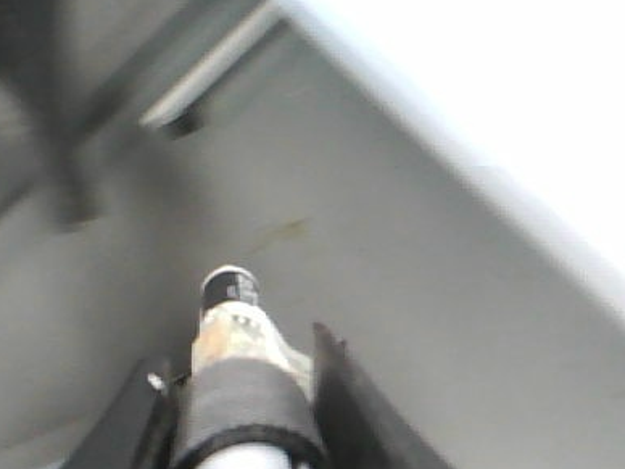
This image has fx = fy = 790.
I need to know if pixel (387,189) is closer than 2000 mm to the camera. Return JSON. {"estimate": true}
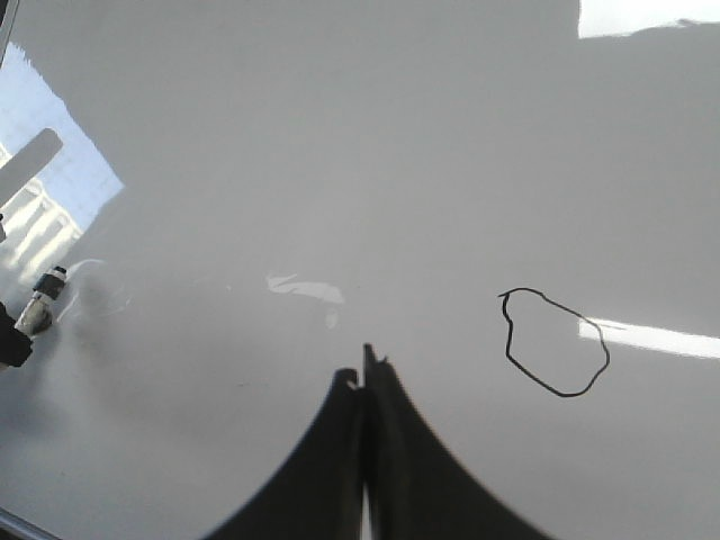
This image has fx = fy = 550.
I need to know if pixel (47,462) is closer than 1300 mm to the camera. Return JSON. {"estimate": true}
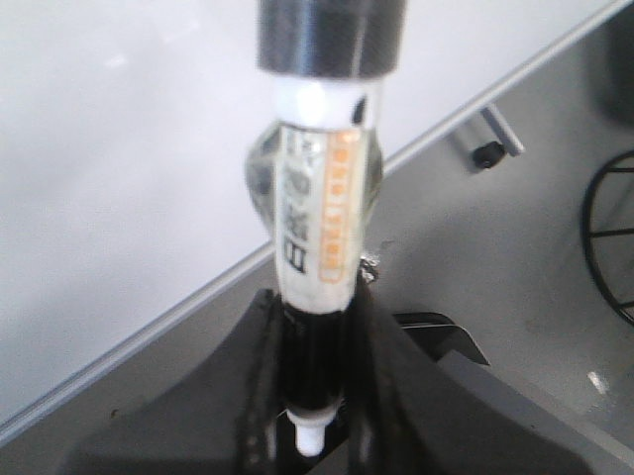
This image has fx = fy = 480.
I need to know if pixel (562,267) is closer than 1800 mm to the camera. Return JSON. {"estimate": true}
